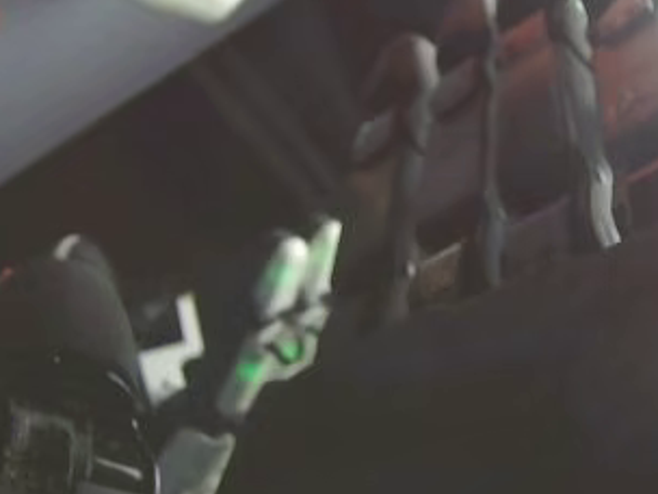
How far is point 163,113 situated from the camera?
0.89 metres

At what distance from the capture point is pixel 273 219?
0.91m

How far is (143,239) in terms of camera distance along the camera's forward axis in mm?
906

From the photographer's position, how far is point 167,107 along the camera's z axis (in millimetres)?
888

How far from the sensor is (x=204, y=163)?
0.90m

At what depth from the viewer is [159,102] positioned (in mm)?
888
